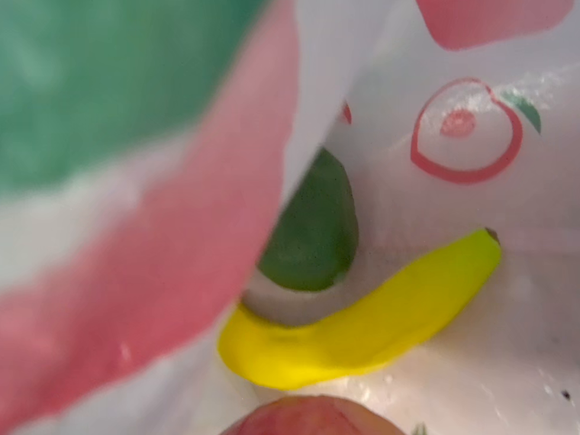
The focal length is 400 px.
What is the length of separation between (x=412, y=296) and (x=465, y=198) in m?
0.05

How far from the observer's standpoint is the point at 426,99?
0.22 metres

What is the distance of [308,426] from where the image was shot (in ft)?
0.25

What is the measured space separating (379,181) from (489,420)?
0.12m

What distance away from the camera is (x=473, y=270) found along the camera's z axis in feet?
0.61

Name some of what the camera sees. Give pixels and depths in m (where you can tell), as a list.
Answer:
- dark green fruit (311, 238)
- banana (363, 324): 0.203 m

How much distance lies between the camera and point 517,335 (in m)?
0.17

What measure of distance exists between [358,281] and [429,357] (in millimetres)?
52

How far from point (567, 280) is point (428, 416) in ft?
0.28

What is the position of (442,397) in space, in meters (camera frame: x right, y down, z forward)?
(0.074, 0.081, 0.181)

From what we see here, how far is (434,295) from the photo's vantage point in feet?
0.63

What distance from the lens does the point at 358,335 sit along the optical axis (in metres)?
0.20

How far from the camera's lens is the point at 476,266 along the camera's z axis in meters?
0.19

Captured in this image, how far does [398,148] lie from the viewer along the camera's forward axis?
0.728 ft

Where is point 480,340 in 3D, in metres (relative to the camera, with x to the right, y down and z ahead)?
(0.090, 0.054, 0.180)
